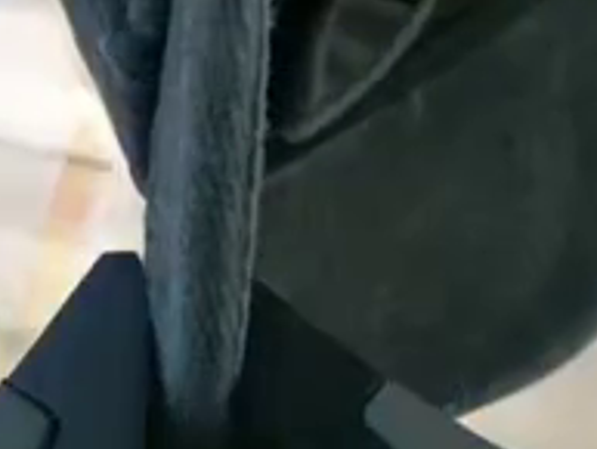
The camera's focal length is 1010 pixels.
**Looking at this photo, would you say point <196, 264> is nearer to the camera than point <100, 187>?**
Yes.

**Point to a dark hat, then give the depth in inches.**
<208, 218>, 3.1 inches

